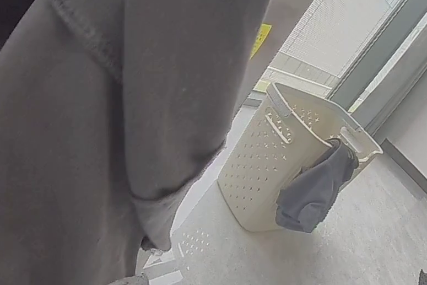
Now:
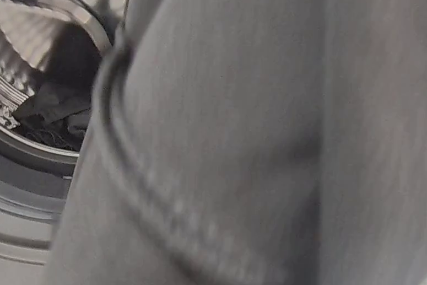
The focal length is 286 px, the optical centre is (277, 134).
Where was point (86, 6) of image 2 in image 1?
out of view
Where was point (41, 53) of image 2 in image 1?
out of view
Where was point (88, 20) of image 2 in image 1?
out of view
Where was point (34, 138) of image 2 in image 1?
out of view
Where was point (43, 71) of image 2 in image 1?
out of view
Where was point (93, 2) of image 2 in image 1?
out of view
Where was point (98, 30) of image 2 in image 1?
out of view
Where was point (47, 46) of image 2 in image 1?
out of view
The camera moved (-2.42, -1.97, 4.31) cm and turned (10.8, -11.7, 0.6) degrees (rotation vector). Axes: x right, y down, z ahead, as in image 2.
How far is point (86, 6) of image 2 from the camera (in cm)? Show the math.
Match in image 1: out of view, so can't triangulate
Estimated depth ≈ 35.2 cm
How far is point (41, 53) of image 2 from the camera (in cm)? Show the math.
Match in image 1: out of view, so can't triangulate
Estimated depth ≈ 37.3 cm
